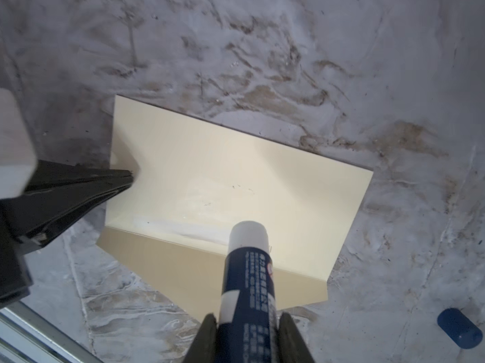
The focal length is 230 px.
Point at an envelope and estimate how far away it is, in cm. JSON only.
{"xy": [215, 176], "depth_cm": 19.9}
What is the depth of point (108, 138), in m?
0.190
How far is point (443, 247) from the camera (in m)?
0.220
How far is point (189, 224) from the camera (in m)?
0.212
